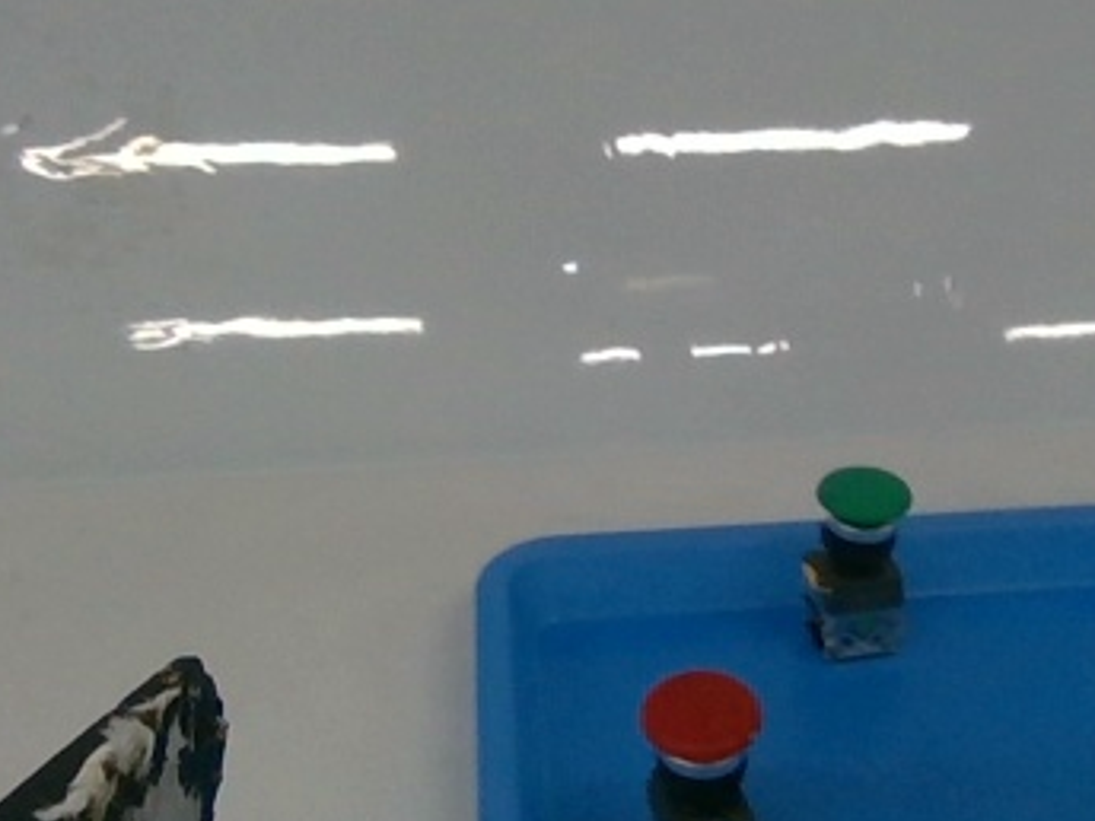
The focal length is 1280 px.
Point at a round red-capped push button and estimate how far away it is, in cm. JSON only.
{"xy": [701, 714], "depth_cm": 40.1}
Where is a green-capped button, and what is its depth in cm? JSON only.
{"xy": [864, 498], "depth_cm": 51.4}
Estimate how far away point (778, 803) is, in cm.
46.6
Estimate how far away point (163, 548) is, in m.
0.612
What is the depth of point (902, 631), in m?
0.556
